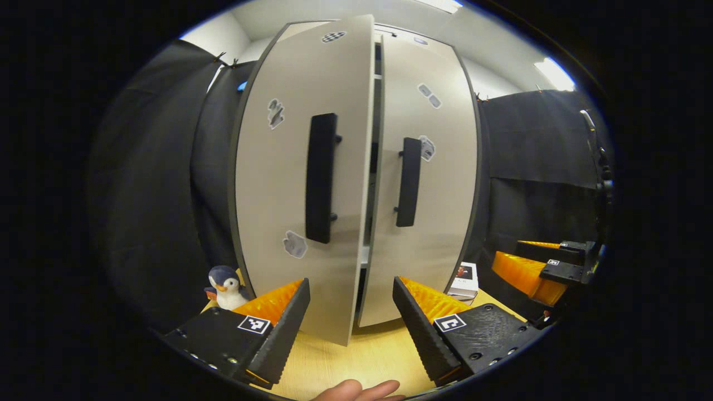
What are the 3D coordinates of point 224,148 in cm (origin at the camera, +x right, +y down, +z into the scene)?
(-57.3, -27.1, 58.8)

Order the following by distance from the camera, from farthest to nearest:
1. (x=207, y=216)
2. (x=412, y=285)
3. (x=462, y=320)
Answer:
(x=207, y=216), (x=412, y=285), (x=462, y=320)

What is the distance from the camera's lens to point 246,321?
61 mm

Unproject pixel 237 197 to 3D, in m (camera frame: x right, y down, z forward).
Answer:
(-0.215, -0.012, 0.272)

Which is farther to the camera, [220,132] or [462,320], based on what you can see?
[220,132]

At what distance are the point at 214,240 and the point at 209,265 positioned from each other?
0.558ft

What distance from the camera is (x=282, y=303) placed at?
9.6 centimetres

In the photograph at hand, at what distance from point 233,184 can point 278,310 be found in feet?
0.906

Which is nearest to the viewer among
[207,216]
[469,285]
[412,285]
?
[412,285]

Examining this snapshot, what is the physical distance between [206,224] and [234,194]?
647 millimetres

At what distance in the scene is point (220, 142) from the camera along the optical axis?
1.869 ft

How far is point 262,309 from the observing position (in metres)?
0.084

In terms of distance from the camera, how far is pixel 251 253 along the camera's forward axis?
0.286m

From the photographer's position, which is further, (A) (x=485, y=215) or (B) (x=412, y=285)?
(A) (x=485, y=215)

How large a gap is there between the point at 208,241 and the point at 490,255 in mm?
1568

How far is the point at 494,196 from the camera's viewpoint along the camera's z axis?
76.6 centimetres

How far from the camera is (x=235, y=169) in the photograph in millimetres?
261

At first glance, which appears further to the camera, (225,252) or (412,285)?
(225,252)

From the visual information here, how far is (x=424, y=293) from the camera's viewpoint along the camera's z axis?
0.109 meters

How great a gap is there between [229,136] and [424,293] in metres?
0.870

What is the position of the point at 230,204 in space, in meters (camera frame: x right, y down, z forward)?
(-0.236, 0.002, 0.277)

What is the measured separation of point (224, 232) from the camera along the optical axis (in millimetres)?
698

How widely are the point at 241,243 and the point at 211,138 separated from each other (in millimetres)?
621
